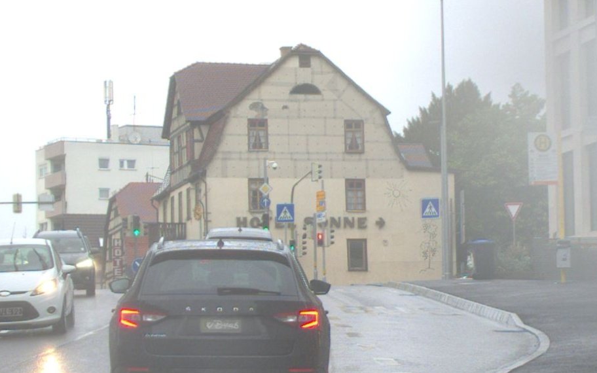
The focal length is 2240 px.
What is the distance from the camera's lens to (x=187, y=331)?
55.7ft

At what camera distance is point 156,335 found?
55.8 feet

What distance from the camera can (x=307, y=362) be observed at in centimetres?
1706

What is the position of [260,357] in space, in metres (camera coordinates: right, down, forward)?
(-0.29, 1.29, 17.00)

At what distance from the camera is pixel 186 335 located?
1704 cm

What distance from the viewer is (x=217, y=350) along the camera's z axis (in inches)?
669

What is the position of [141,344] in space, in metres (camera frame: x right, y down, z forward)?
(-1.19, 1.19, 16.99)

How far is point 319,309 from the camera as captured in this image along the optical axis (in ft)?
55.6

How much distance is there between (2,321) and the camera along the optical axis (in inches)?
1314

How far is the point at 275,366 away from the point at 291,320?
0.37 m

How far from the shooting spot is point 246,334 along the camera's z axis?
17.0 metres

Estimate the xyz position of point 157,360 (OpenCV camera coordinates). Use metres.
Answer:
(-1.07, 1.32, 17.06)

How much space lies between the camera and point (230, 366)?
16943 millimetres
